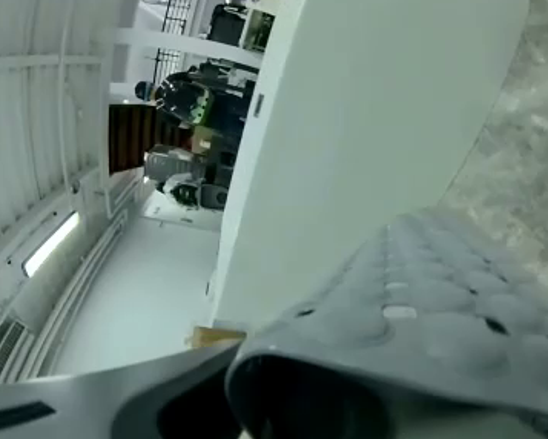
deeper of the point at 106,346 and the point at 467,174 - The point at 106,346.
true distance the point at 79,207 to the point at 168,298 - 6.4ft.
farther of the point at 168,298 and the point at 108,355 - The point at 168,298.
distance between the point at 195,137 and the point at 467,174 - 10.7ft.
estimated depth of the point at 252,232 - 2.0ft.
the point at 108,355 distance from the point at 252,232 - 10.4ft.
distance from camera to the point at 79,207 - 9.3ft.
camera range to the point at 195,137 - 10.3ft.
